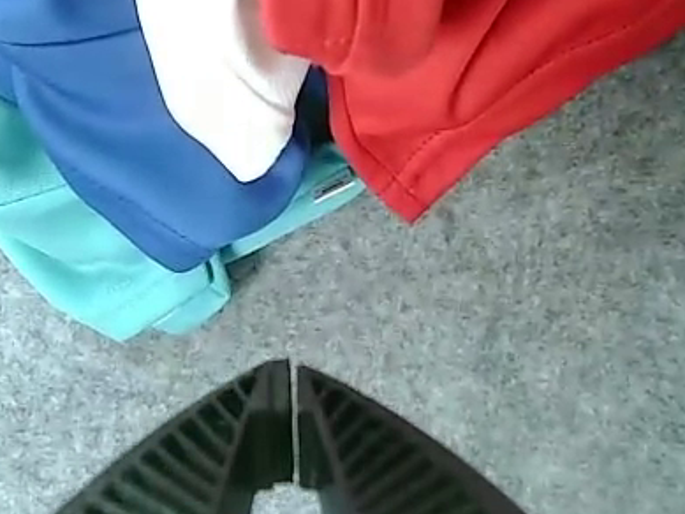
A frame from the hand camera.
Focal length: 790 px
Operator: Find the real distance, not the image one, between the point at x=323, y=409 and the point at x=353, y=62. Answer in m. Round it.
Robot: Approximately 0.06 metres.
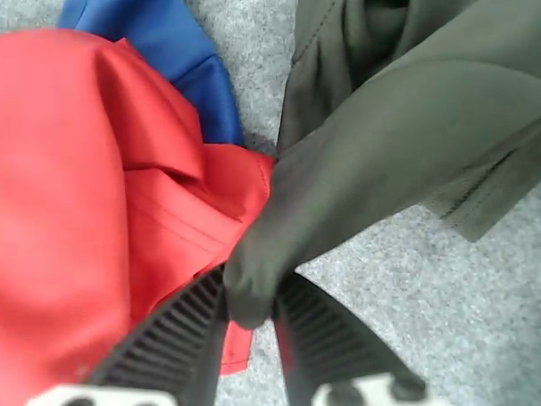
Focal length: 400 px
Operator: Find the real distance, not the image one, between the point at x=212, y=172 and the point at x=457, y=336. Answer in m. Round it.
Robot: Approximately 0.15 metres.
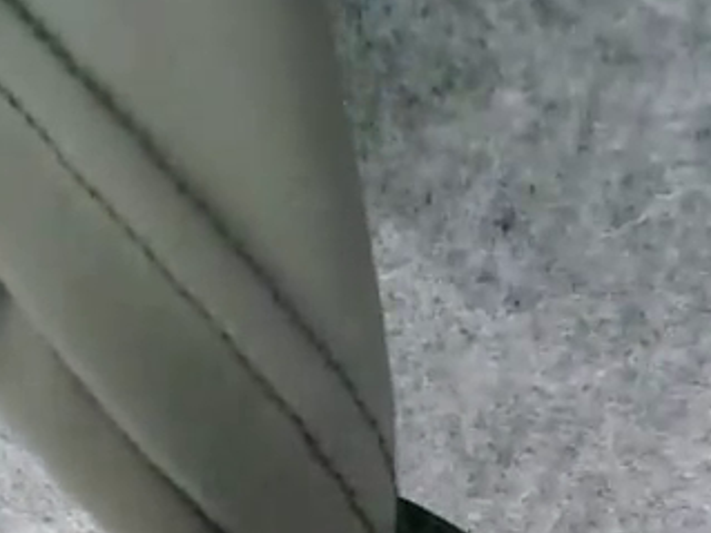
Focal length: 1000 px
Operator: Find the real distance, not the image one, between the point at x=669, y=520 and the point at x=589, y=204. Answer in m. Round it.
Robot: Approximately 0.06 metres.
